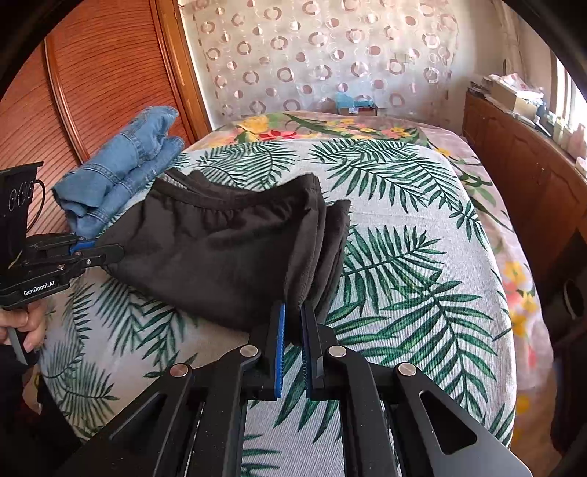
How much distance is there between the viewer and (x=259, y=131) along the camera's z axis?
1.105m

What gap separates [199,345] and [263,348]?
0.273 feet

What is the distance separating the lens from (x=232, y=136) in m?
1.070

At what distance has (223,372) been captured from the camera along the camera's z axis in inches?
2.66

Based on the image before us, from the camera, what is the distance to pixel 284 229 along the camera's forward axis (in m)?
0.185

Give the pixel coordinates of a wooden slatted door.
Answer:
(73, 92)

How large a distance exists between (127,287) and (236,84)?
7.267 feet

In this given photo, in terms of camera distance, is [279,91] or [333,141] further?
[279,91]

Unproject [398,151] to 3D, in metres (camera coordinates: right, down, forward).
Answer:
(0.156, -0.149, 0.286)

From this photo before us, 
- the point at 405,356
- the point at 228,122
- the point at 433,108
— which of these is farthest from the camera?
the point at 228,122

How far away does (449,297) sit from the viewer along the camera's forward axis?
13.4 centimetres

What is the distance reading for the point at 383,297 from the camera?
0.476 feet

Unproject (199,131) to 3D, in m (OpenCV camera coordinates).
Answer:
(-0.652, -0.859, 1.360)

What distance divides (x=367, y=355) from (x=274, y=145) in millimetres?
338

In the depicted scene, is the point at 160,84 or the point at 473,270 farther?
the point at 160,84

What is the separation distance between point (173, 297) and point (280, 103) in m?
2.105

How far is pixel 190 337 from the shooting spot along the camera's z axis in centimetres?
14.8

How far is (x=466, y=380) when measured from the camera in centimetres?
9.4
